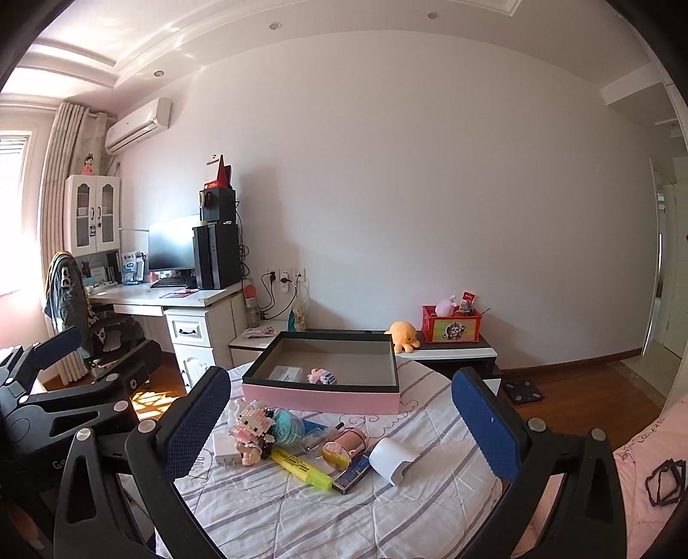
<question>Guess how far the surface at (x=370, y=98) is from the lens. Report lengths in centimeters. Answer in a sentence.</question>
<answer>The distance from the camera to the surface at (x=370, y=98) is 136.2 centimeters.</answer>
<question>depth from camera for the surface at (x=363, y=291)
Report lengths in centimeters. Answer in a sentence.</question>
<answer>From where the picture was taken, the surface at (x=363, y=291) is about 162.5 centimeters away.</answer>
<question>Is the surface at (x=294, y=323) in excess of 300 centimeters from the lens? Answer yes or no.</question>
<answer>No.</answer>
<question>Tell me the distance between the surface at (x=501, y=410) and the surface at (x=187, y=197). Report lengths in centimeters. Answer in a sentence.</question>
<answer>The actual distance between the surface at (x=501, y=410) and the surface at (x=187, y=197) is close to 211.6 centimeters.</answer>
